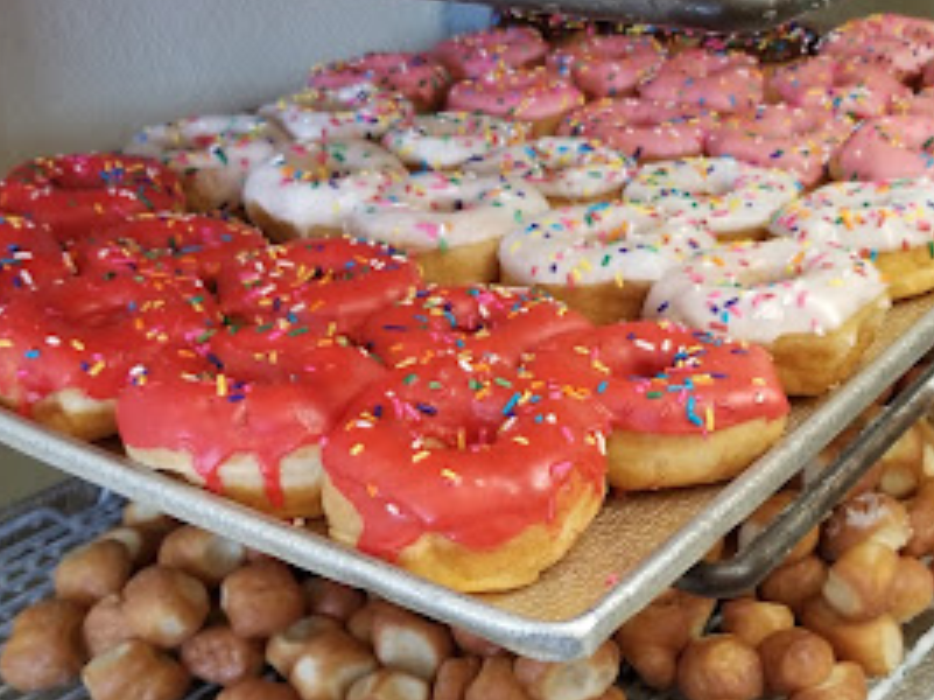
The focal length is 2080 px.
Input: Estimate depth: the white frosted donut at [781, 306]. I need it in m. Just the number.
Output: 0.839
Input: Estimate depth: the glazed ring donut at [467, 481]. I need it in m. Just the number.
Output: 0.715
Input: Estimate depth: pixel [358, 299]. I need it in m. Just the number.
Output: 0.840
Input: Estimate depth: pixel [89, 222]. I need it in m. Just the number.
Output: 0.922
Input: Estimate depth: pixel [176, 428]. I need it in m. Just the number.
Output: 0.756
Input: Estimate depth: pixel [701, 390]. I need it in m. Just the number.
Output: 0.772
